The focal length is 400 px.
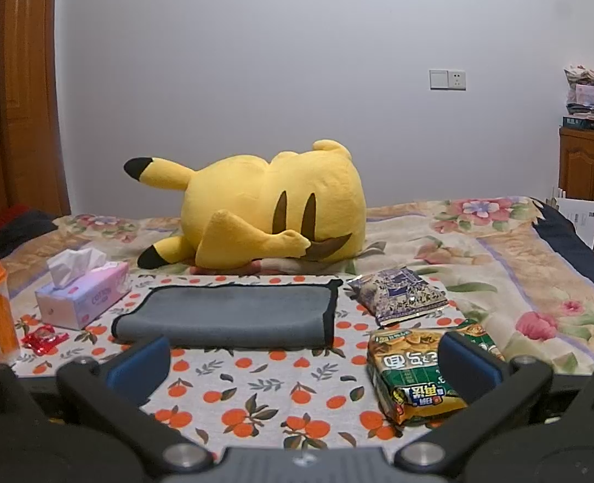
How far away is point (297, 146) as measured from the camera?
185.1cm

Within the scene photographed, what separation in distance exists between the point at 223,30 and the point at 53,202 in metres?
1.243

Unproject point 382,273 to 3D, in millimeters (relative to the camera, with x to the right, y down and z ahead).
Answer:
(134, 51, 628)

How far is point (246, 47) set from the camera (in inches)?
68.15

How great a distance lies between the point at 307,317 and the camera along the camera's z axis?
0.524 m

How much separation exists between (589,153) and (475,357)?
1840mm

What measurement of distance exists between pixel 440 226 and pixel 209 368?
747mm

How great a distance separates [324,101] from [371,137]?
0.274m

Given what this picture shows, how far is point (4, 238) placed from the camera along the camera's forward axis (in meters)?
0.879

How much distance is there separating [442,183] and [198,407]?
1699 millimetres

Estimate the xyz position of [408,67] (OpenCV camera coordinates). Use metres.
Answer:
(0.505, -0.795, 1.685)

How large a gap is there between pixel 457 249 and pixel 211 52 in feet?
4.884

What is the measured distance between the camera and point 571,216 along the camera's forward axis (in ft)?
4.798

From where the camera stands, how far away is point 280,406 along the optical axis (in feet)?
1.297

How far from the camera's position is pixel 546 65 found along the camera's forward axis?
1.577 meters

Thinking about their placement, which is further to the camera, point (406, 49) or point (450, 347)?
point (406, 49)

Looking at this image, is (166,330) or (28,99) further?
(28,99)

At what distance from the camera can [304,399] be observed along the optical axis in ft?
1.326

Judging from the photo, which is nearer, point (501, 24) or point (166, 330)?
point (166, 330)

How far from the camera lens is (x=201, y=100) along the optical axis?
182.5 cm

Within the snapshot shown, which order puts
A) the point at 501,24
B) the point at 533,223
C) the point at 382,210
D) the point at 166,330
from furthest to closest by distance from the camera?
1. the point at 501,24
2. the point at 382,210
3. the point at 533,223
4. the point at 166,330

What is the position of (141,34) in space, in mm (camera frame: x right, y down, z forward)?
(-788, -1037, 1744)

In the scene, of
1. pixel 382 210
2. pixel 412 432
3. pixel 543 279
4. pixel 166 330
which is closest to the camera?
pixel 412 432
